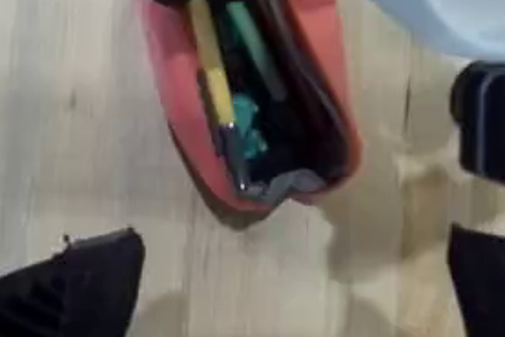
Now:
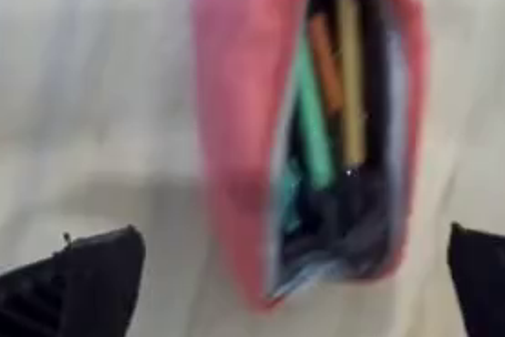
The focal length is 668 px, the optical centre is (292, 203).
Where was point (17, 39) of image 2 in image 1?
out of view
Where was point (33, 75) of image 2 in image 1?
[1, 55]
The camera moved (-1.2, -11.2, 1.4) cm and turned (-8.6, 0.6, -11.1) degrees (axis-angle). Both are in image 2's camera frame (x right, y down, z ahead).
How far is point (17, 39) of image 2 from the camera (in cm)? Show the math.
In image 1: out of view, so can't triangulate
Depth ~ 36.9 cm
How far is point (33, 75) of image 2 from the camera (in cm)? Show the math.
In image 1: (1, 55)
Lens distortion: small
With the camera's turn undone = (1, 55) rotated by (8.6, -0.6, 11.1) degrees = (23, -113)
Shift in y = -113 - 75 = -188 px
Pixels from centre = -113 - 203 = -316 px
Depth = (focal length * move down - pixels from centre * move ahead) / shift = (668 * (-11.2) - (-316) * 1.4) / (-188) = (-7481.6 - (-442.4)) / (-188) = -7039.2 / (-188) = 37.4 cm
